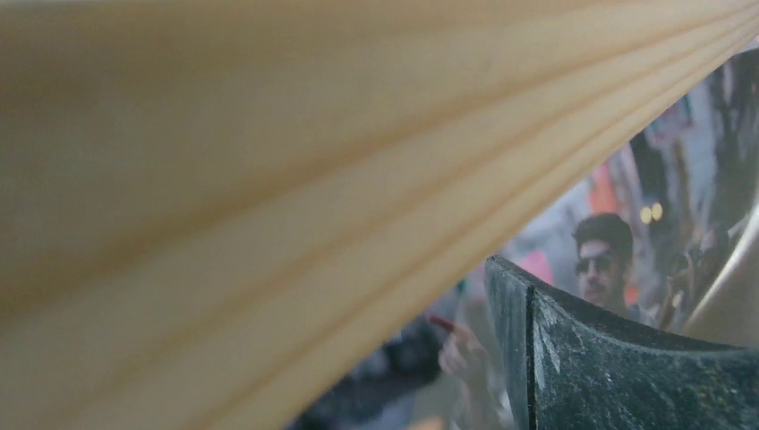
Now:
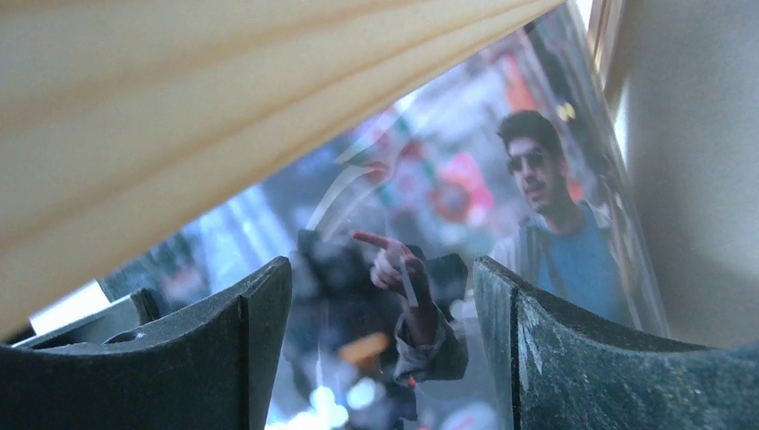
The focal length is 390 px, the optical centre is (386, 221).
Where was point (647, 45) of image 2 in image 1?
out of view
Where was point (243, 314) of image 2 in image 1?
on the gripper
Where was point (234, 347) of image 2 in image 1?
on the gripper
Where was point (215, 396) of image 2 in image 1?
on the gripper
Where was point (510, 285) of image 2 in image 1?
on the gripper
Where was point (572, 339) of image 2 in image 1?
on the gripper
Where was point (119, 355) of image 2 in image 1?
on the gripper
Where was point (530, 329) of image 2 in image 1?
on the gripper
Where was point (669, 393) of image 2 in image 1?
on the gripper
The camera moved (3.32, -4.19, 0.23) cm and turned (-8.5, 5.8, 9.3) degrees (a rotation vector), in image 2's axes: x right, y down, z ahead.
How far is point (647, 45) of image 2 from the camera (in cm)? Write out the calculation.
Match in image 1: out of view, so can't triangulate
Depth ≈ 27.0 cm
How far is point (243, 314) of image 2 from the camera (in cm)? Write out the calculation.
Match in image 1: it moves with the camera, so can't triangulate
Depth ≈ 9.8 cm
